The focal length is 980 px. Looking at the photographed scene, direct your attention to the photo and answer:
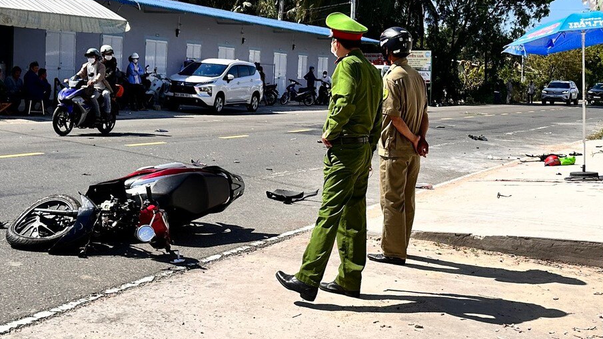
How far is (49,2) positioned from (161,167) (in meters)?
19.9

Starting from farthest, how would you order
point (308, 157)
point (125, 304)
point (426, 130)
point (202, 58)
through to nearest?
1. point (202, 58)
2. point (308, 157)
3. point (426, 130)
4. point (125, 304)

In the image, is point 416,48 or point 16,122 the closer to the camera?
point 16,122

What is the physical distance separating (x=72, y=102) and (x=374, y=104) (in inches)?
522

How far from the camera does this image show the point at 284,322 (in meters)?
5.80

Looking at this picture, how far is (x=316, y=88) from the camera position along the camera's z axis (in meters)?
43.2

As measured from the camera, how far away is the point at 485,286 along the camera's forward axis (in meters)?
6.97

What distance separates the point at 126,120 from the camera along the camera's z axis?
81.2 feet

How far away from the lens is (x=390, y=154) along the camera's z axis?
24.3 ft

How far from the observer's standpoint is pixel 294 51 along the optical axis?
45341mm

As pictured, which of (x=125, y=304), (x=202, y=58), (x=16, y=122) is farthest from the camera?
(x=202, y=58)

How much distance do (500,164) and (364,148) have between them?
11.5 meters

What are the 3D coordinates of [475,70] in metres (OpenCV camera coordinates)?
(10.80, -6.13, 60.59)

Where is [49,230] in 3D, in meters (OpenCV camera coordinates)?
(-1.92, 0.46, 7.53)

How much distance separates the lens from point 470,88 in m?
58.1

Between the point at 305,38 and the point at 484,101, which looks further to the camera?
the point at 484,101

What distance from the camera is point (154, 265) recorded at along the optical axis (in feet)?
23.7

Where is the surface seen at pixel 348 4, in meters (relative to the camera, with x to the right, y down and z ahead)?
(2.30, -8.14, 48.01)

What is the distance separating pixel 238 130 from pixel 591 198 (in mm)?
11336

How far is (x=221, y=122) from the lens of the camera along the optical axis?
25.4 meters

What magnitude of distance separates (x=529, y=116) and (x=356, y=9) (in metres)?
11.7

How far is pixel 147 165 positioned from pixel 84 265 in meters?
6.75

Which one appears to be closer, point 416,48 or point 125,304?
point 125,304
